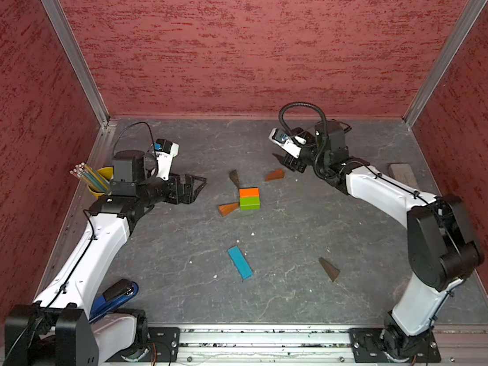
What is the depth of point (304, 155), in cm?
81.4
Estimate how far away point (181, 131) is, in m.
1.196
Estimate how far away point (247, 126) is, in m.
1.211
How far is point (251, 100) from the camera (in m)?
1.191
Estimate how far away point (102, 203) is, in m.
0.592
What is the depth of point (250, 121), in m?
1.236
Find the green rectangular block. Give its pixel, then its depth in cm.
(245, 203), 96.8 cm
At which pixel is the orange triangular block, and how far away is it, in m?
(225, 209), 0.960 m
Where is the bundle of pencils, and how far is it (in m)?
(94, 178), 0.892 m
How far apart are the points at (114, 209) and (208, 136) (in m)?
0.629
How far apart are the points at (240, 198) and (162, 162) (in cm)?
32.3
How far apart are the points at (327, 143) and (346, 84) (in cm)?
49.2
